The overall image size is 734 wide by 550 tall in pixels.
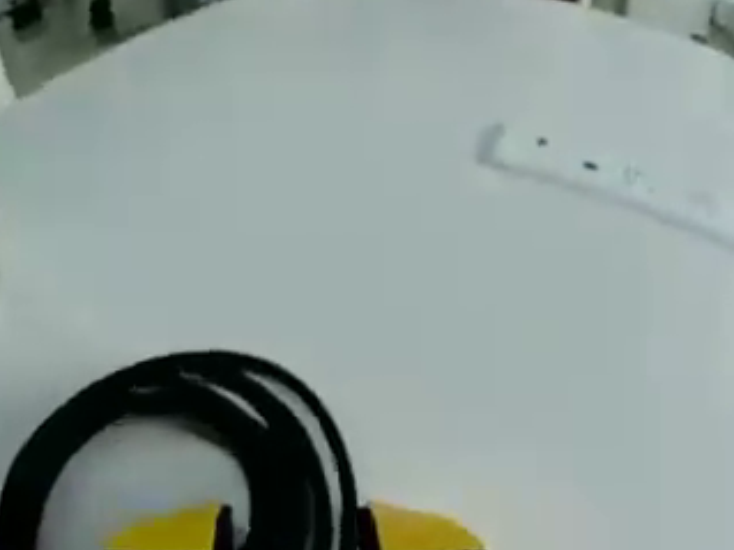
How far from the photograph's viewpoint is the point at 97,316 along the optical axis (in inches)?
6.72

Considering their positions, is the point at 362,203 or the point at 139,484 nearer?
the point at 139,484

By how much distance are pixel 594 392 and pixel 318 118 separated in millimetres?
224

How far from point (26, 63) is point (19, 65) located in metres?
0.083

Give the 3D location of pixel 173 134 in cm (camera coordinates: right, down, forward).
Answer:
(-12.0, -9.1, 28.5)

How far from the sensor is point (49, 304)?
6.89 inches

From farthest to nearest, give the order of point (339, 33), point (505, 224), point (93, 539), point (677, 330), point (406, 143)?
1. point (339, 33)
2. point (406, 143)
3. point (505, 224)
4. point (677, 330)
5. point (93, 539)

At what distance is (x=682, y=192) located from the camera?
24.5cm

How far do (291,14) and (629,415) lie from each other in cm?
54.7

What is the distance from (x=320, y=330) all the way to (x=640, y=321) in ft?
0.413

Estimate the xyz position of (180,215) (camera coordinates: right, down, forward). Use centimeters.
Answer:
(-8.8, -2.9, 22.0)

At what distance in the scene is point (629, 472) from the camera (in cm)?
12.7

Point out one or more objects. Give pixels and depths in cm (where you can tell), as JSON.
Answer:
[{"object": "coiled black cable", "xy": [123, 477]}, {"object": "long white power strip", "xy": [677, 210], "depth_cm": 23.0}]

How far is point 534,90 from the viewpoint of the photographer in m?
0.339

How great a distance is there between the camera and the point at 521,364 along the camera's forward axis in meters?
0.158

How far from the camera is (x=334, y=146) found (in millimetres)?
267

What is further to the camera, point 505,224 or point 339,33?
point 339,33

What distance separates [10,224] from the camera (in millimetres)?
220
